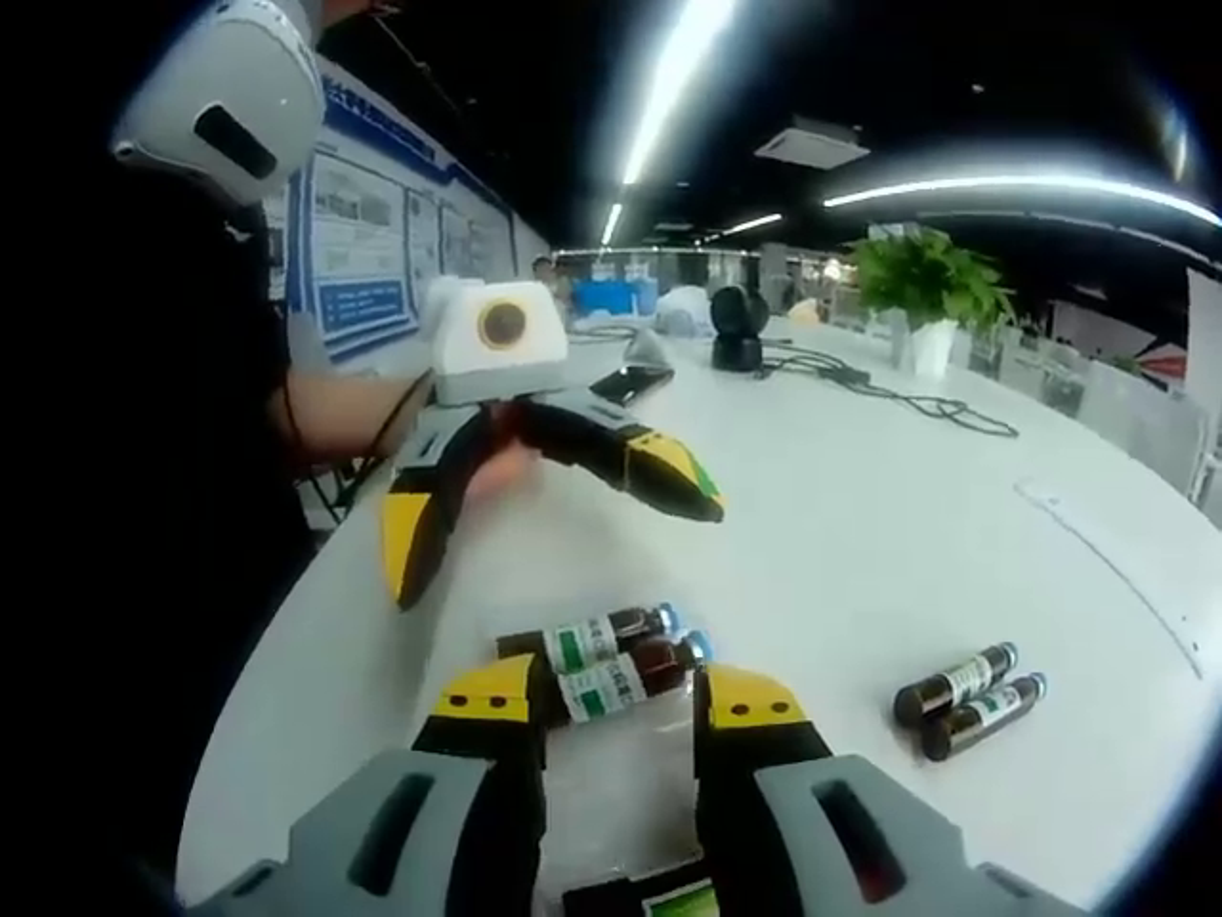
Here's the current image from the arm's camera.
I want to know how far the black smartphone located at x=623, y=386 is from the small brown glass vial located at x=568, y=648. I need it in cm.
39.7 centimetres.
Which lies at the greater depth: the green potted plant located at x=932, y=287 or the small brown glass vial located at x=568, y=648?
The green potted plant.
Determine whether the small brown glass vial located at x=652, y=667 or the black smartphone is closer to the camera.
The small brown glass vial.
